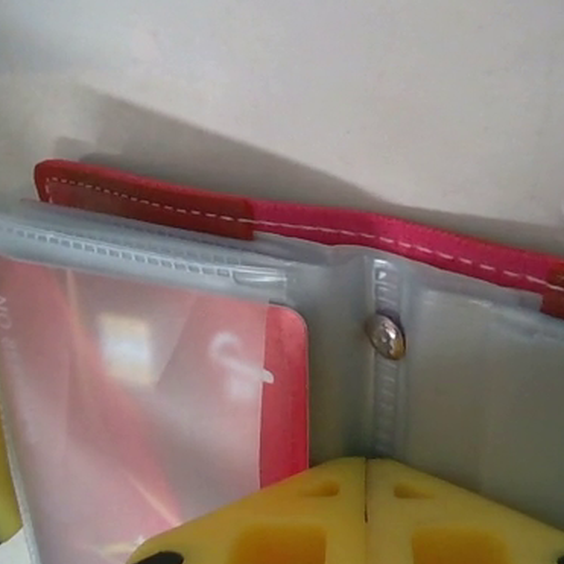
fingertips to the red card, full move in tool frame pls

3.7 cm left, 1.3 cm up, 0.6 cm forward

